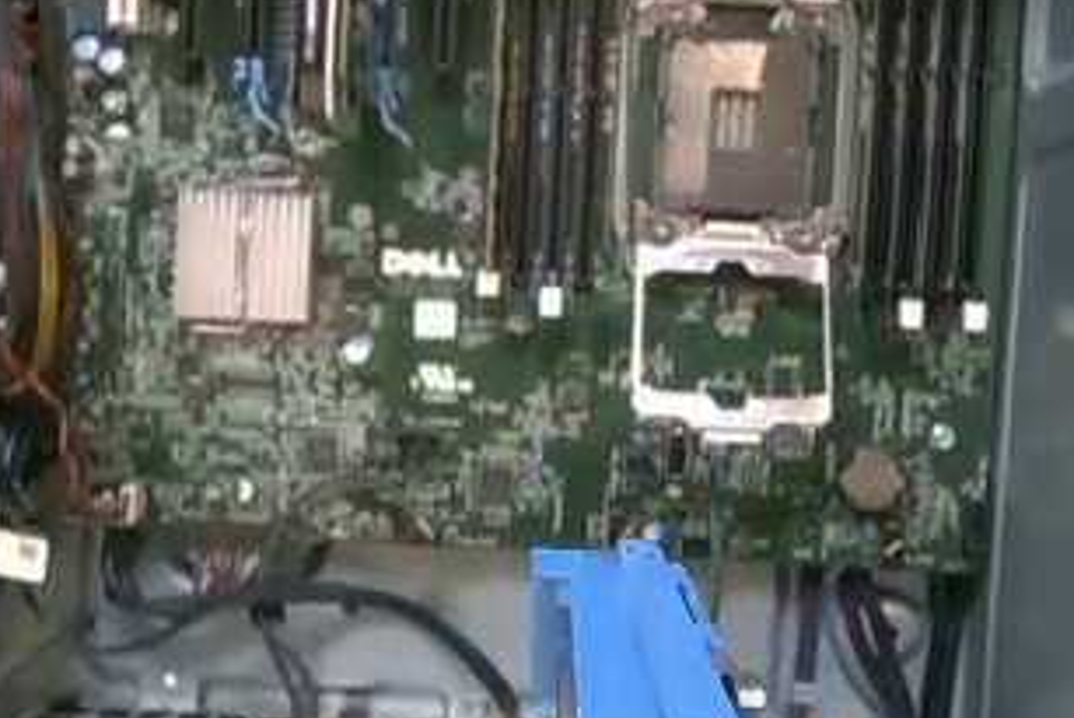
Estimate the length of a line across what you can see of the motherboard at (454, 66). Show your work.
Real size ≈ 31.4 cm
Endpoints: (53, 44), (1014, 99)
Size in pixels = √((1014 − 53)² + (99 − 44)²) = 963 px
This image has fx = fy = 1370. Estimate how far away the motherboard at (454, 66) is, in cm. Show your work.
Depth = focal length × real size ÷ size in pixels = 1370 × 31.4 ÷ 963 = 44.7 cm
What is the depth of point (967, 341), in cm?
45.5
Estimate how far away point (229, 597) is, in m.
0.454
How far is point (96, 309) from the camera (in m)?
0.455
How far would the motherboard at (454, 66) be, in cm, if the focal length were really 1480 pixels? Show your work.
Depth = focal length × real size ÷ size in pixels = 1480 × 31.4 ÷ 963 = 48.3 cm
